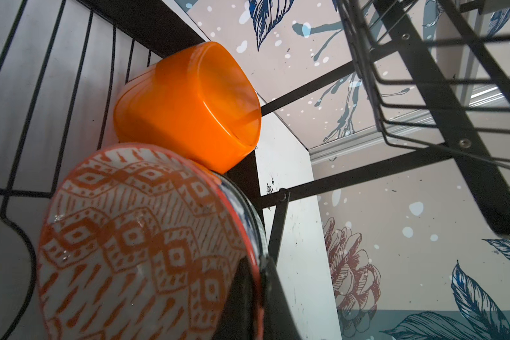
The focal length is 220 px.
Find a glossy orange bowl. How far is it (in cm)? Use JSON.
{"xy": [189, 102], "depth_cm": 14.9}
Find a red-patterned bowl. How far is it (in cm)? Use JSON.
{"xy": [142, 242], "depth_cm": 13.7}
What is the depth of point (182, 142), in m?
0.160
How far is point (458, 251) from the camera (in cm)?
47.6
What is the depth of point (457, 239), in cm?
48.5
